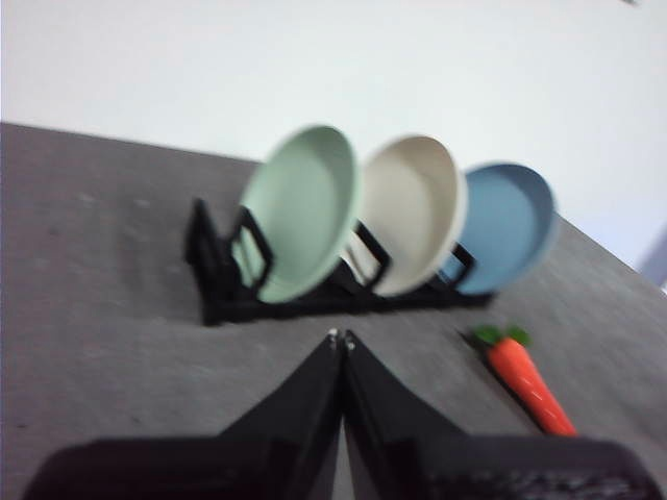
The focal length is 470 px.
The side of the gripper that the rack located at (227, 299) is on is the left.
The camera sees the green plate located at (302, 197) at a depth of 531 mm.
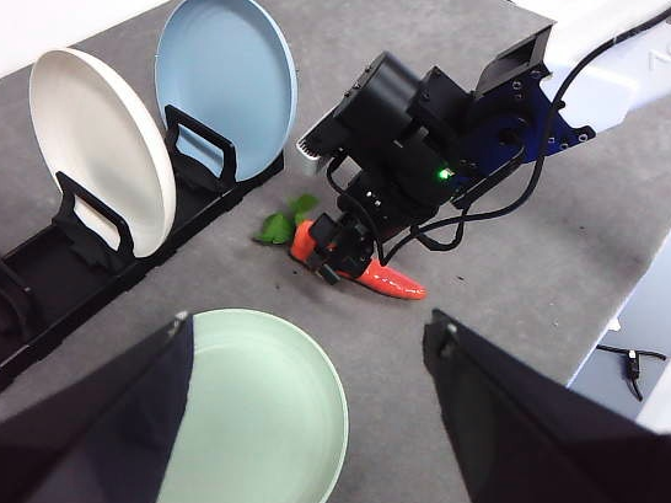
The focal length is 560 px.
The side of the gripper that the green plate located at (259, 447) is on is the left.
The camera sees the green plate at a depth of 443 mm.
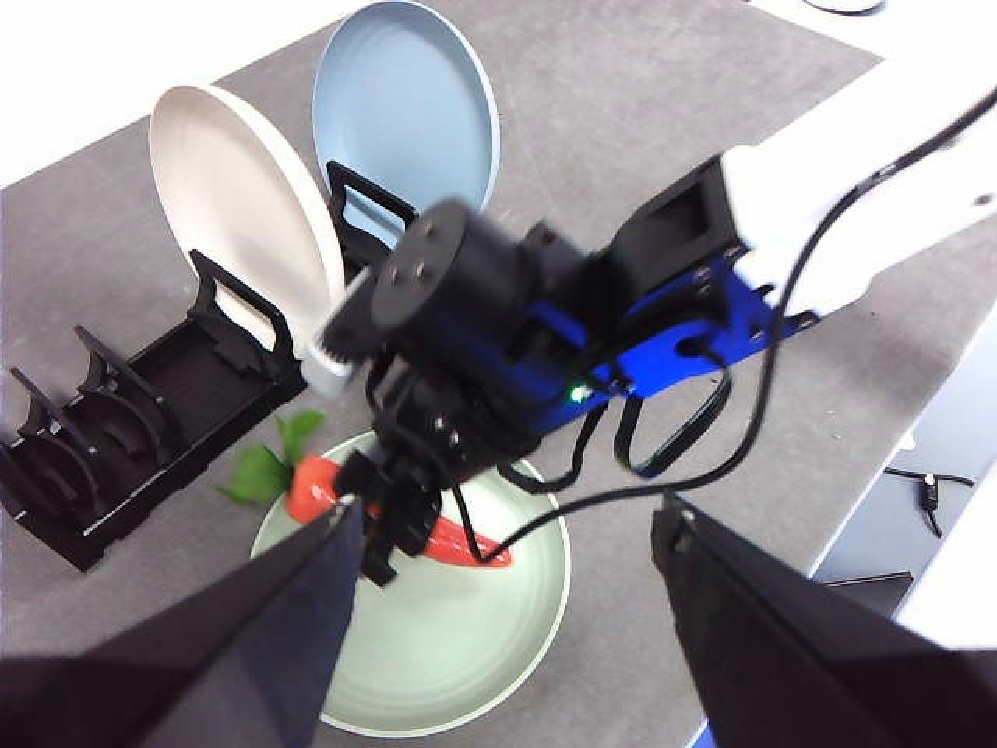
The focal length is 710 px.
The side of the gripper that the plate located at (441, 645) is on is the left.
The camera sees the plate located at (441, 645) at a depth of 430 mm.
